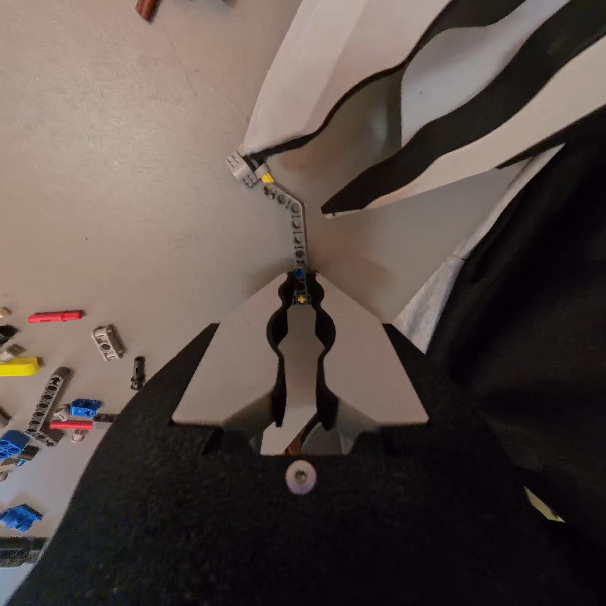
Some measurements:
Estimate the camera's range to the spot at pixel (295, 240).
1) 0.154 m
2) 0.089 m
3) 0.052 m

1

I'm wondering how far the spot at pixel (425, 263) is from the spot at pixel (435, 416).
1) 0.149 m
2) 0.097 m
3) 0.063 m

1

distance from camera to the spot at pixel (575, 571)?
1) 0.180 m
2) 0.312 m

1

